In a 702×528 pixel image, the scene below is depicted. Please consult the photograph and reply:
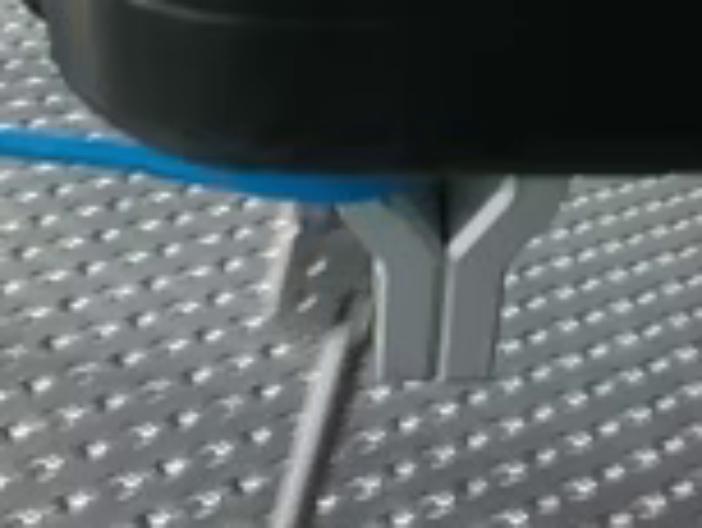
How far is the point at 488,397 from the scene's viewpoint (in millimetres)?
412

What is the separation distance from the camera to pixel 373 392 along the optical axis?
40.2cm

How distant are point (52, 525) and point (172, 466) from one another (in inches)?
1.53

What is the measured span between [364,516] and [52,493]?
0.08 meters

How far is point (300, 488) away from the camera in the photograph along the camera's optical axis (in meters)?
0.26

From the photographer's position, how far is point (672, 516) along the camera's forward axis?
385 millimetres

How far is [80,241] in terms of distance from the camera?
0.43 metres

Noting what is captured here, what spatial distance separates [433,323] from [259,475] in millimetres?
207

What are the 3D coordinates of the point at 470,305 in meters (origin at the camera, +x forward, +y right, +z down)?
(0.159, 0.014, 0.005)

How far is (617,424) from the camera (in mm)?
415

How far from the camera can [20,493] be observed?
0.34 metres

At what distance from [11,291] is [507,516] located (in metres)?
0.16

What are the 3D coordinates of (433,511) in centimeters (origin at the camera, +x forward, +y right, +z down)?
(37.0, 2.2, 6.6)

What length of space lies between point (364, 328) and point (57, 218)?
0.22m

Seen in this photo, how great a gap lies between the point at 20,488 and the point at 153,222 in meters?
0.13

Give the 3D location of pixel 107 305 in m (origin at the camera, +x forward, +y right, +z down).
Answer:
(0.406, -0.071, 0.012)

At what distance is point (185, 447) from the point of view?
14.27 inches

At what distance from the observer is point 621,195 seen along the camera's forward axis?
0.54m
